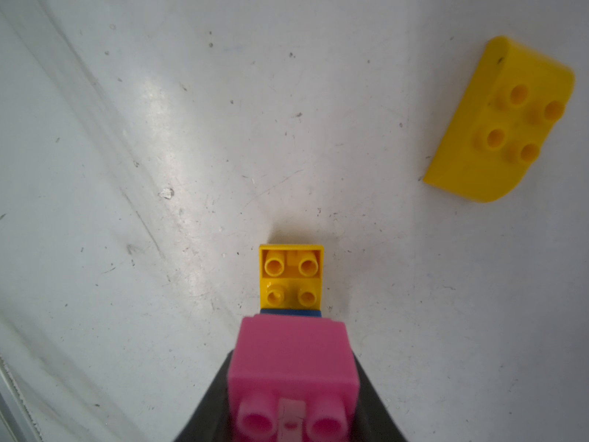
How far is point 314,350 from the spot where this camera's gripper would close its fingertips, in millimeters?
29

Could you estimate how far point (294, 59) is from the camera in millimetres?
113

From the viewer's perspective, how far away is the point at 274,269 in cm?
12.1

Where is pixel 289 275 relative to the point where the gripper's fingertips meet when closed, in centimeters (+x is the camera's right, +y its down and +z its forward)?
(-0.1, -2.5, 2.7)

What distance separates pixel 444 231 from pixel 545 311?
0.285ft

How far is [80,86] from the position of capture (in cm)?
11.3

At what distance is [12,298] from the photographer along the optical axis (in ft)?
0.467

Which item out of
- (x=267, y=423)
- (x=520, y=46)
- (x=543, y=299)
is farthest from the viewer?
(x=543, y=299)

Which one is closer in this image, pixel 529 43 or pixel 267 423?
pixel 267 423

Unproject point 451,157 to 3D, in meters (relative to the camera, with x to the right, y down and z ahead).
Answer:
(0.071, -0.027, 0.115)

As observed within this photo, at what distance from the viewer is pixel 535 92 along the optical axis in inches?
4.07

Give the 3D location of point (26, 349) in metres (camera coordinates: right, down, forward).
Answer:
(-0.171, 0.076, 0.152)

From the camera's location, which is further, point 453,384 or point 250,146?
point 453,384

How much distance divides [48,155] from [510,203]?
0.790 feet

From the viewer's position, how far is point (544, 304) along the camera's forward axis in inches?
6.09

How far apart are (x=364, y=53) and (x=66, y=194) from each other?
0.163 metres

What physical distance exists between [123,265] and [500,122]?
196 millimetres

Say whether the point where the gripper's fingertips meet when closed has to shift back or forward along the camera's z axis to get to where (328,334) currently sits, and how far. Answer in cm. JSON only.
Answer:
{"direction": "back", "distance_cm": 1.9}

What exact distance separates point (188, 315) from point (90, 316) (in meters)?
0.060

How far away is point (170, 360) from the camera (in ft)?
0.518

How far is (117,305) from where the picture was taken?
14.5 centimetres

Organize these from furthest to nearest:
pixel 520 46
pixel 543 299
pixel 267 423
pixel 543 299, pixel 520 46, pixel 267 423

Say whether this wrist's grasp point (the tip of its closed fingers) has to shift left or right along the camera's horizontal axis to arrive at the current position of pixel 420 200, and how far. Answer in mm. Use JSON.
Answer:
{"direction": "right", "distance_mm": 69}

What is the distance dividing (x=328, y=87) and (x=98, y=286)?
0.533 feet

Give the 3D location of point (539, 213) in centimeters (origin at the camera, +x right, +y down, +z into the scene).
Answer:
(13.3, -0.4, 13.8)

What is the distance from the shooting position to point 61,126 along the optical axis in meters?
0.117

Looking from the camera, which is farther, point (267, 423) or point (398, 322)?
point (398, 322)
